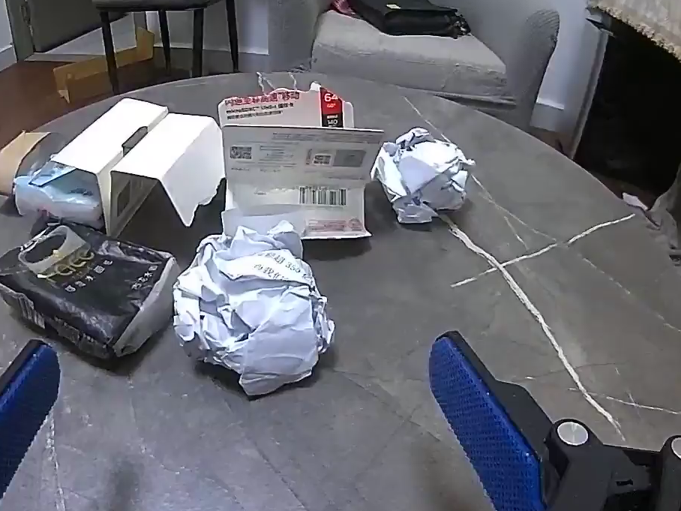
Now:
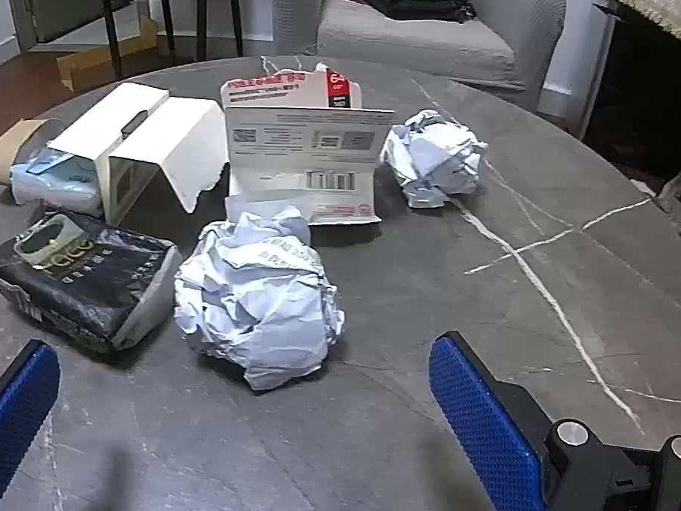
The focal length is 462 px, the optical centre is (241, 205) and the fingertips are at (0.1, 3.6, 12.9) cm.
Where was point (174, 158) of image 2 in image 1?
[173, 173]
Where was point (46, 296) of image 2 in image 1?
[49, 303]
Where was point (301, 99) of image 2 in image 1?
[295, 118]
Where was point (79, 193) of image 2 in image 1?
[80, 206]
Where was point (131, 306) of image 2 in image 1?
[132, 314]
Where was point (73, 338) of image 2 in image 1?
[76, 344]
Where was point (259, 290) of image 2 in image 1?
[254, 300]
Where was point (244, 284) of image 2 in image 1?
[239, 295]
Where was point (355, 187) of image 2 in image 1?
[346, 203]
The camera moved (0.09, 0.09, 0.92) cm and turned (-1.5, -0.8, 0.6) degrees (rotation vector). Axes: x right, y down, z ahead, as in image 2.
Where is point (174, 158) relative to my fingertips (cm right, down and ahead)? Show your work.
In image 1: (173, 173)
Lens distortion: small
With the camera's turn undone = (173, 173) rotated by (1.5, 0.8, -0.6) degrees = (179, 162)
Parallax in x = 179 - 174 = 5 px, too small to triangulate
Depth by eye ≈ 19.3 cm
Right of the camera = (x - centre x) × depth / focal length = (174 - 241) × 19.3 / 462 = -2.8 cm
Down from the camera = (y - centre y) × depth / focal length = (158 - 205) × 19.3 / 462 = -2.0 cm
Offset = (right, down, depth) - fingertips = (-2.8, -2.0, 19.3) - (0.1, 3.6, 12.9) = (-2.9, -5.6, 6.4) cm
Between the fingers? no
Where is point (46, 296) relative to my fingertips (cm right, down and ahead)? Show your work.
In image 1: (49, 303)
Lens distortion: too large to triangulate
Depth by eye ≈ 16.0 cm
Right of the camera ≈ -7.3 cm
Down from the camera ≈ 3.4 cm
Offset = (right, down, depth) - fingertips = (-7.3, 3.4, 16.0) - (0.1, 3.6, 12.9) = (-7.4, -0.2, 3.1) cm
Between the fingers? no
